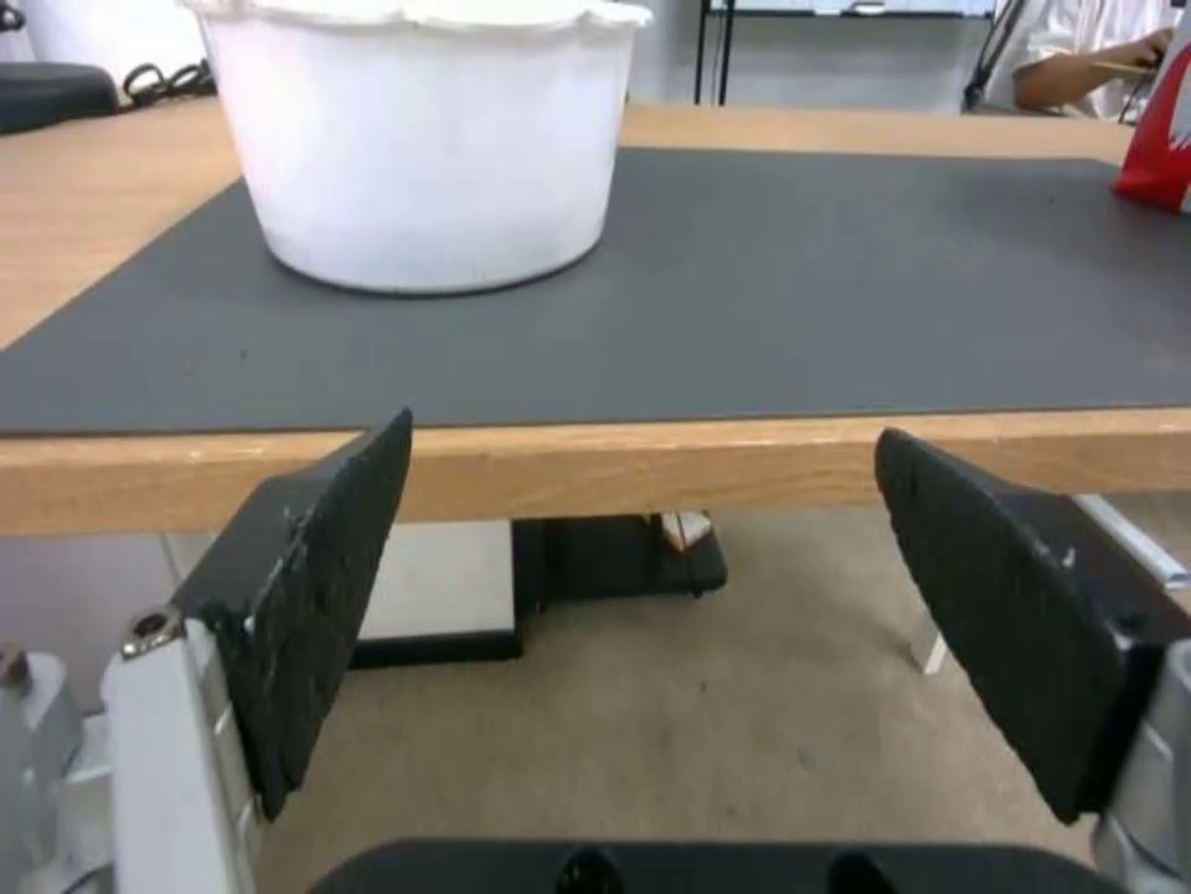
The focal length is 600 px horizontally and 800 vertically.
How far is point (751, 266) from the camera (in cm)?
35.0
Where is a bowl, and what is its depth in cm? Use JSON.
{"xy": [423, 149], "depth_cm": 25.6}
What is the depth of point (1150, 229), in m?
0.457
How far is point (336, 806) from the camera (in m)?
0.953
